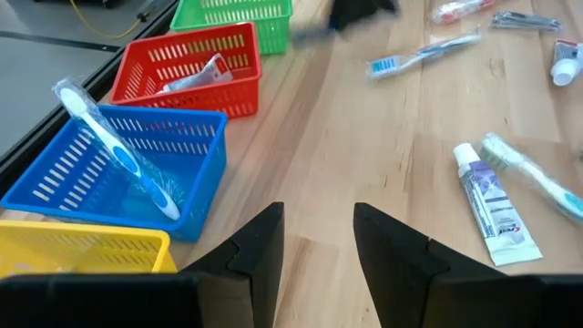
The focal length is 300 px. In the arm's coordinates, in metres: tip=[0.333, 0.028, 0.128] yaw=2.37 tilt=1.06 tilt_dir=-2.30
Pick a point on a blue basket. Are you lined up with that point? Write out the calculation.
Blue basket: pixel (79, 190)
Where the gripper would land if lowered vertically: (321, 314)
Error right in the image ≈ -0.222 m
Error up in the image ≈ 0.105 m
Image right, in the arm's axes = (cos(yaw), sin(yaw)) = (cos(2.37), sin(2.37)) = (-0.717, 0.697)
Image up, in the arm's axes = (-sin(yaw), cos(yaw)) = (-0.697, -0.717)
Move = error right × image right + error up × image up = -0.222 × (-0.717, 0.697) + 0.105 × (-0.697, -0.717) = (0.086, -0.230) m
New position = tip + move = (0.333, 0.028) + (0.086, -0.230) = (0.419, -0.202) m
Length of the move = √(0.086² + (-0.230)²) = 0.246 m
Lined up (within 0.02 m)? 0.246 ≥ 0.02, so no
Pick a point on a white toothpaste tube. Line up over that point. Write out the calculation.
White toothpaste tube: pixel (513, 249)
Where the gripper would land if lowered vertically: (321, 314)
Error right in the image ≈ 0.149 m
Error up in the image ≈ 0.042 m
Image right, in the arm's axes = (cos(yaw), sin(yaw)) = (cos(2.37), sin(2.37)) = (-0.717, 0.697)
Image up, in the arm's axes = (-sin(yaw), cos(yaw)) = (-0.697, -0.717)
Move = error right × image right + error up × image up = 0.149 × (-0.717, 0.697) + 0.042 × (-0.697, -0.717) = (-0.136, 0.074) m
New position = tip + move = (0.333, 0.028) + (-0.136, 0.074) = (0.197, 0.102) m
Length of the move = √((-0.136)² + 0.074²) = 0.155 m
Lined up to begin with (within 0.02 m)? 0.155 ≥ 0.02, so no
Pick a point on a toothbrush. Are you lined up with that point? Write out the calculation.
Toothbrush: pixel (71, 99)
Where the gripper would land if lowered vertically: (321, 314)
Error right in the image ≈ -0.212 m
Error up in the image ≈ 0.156 m
Image right, in the arm's axes = (cos(yaw), sin(yaw)) = (cos(2.37), sin(2.37)) = (-0.717, 0.697)
Image up, in the arm's axes = (-sin(yaw), cos(yaw)) = (-0.697, -0.717)
Move = error right × image right + error up × image up = -0.212 × (-0.717, 0.697) + 0.156 × (-0.697, -0.717) = (0.043, -0.260) m
New position = tip + move = (0.333, 0.028) + (0.043, -0.260) = (0.376, -0.232) m
Length of the move = √(0.043² + (-0.260)²) = 0.264 m
Lined up (within 0.02 m)? 0.264 ≥ 0.02, so no
